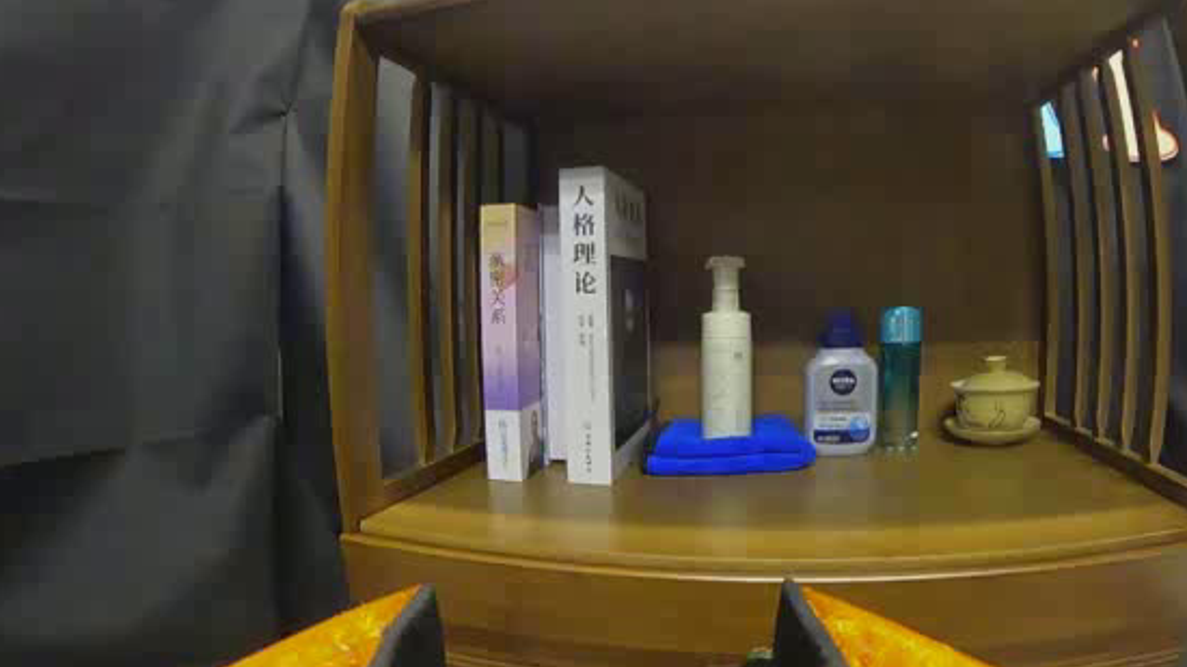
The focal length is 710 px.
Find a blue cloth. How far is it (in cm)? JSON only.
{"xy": [775, 447], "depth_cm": 54.5}
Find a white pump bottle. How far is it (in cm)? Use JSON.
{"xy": [728, 324], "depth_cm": 60.5}
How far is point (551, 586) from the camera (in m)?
0.38
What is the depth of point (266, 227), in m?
0.93
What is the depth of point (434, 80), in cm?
54.0
